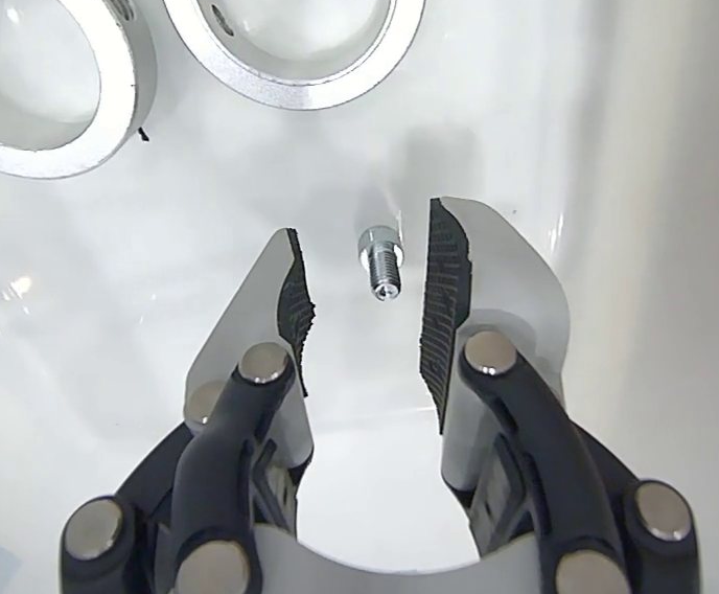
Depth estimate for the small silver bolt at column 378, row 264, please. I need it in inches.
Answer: Roughly 5.2 inches from the viewpoint.
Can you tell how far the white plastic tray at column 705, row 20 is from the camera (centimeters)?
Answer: 9.4 centimeters.
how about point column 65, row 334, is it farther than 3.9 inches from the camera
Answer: Yes.
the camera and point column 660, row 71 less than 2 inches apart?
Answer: No.
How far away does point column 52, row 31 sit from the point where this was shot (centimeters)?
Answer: Close to 10.7 centimeters.
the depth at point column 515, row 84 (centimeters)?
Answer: 11.3 centimeters, roughly.
